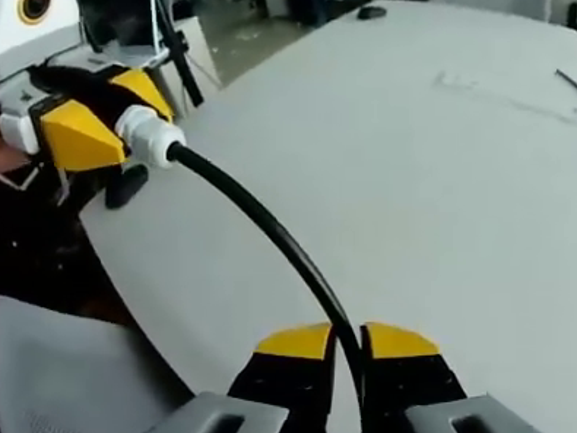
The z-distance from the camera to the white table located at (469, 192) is 31cm.
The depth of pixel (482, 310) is 23cm.
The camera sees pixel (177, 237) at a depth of 39cm.
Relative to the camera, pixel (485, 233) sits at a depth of 27cm.
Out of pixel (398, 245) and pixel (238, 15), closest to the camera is pixel (398, 245).
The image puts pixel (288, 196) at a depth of 39cm.
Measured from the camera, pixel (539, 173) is 29cm away.
